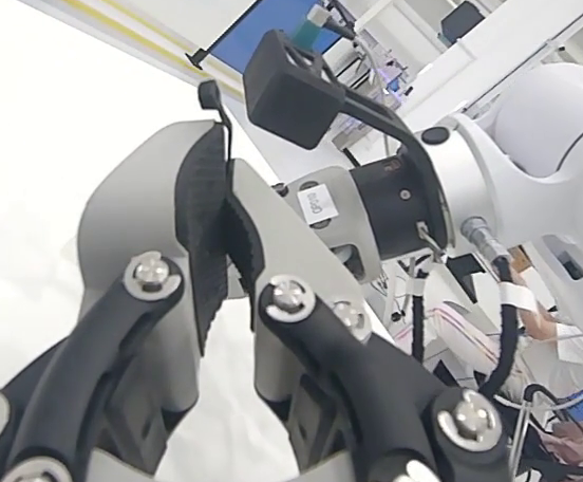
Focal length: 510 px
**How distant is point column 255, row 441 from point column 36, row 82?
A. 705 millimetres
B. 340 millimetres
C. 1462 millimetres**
B.

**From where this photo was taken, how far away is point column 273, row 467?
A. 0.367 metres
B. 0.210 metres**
A.

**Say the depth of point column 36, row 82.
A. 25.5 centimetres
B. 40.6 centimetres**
B.

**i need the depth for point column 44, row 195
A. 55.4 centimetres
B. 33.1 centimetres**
B.

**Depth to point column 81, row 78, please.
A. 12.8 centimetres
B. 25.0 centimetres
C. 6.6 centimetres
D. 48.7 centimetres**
D.

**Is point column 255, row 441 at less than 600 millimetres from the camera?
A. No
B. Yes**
B.

